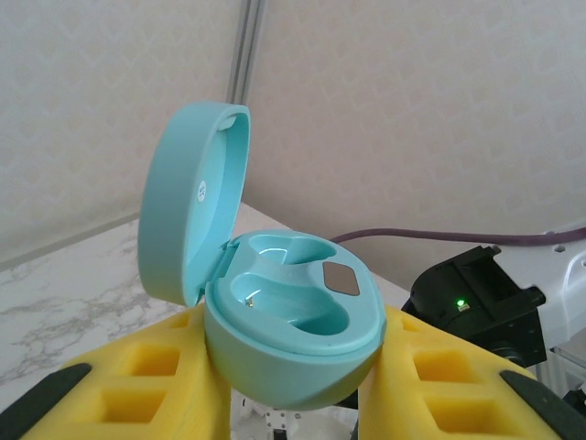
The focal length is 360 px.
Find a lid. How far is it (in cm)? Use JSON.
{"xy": [194, 185], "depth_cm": 6.5}
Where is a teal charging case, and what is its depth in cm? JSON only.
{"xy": [299, 306], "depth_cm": 7.8}
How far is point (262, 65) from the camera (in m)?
0.79
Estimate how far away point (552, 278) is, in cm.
22.2
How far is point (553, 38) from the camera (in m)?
0.54
